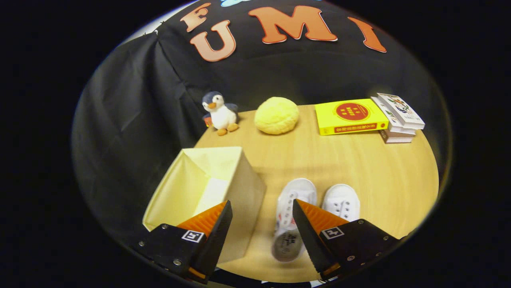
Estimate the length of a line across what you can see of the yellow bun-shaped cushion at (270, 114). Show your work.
Physical size ~ 14.6 cm
Edge pixels: (255, 111), (297, 120)
Size in pixels = sqrt((297 - 255)**2 + (120 - 111)**2) = 43 px
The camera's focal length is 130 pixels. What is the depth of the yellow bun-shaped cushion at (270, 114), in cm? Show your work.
Distance = focal length * physical size / size in pixels = 130 * 14.6 / 43 = 44.1 cm
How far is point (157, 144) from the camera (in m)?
0.701
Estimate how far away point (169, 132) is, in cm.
79.8
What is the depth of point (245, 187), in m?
0.232
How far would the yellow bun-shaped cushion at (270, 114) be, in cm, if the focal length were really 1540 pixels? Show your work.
Distance = focal length * physical size / size in pixels = 1540 * 14.6 / 43 = 522.9 cm
